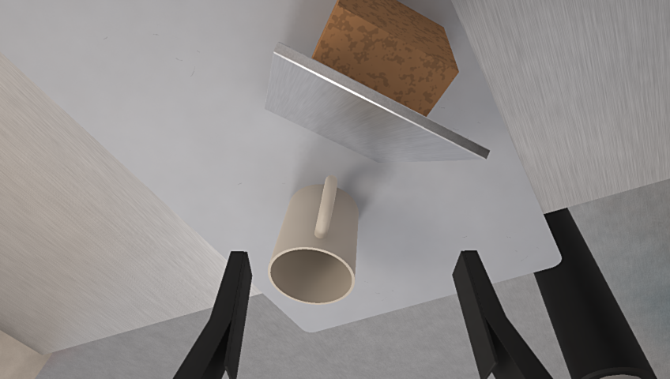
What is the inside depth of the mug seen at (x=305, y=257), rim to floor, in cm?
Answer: 7.5 cm
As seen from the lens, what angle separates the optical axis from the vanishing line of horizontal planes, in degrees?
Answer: 51°
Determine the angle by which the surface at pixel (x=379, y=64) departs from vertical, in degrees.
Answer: 90°
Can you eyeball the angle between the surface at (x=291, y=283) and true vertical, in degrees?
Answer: 1°
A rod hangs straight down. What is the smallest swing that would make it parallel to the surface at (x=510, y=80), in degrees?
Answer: 90°
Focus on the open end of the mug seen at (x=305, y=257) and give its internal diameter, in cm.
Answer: 6.7 cm
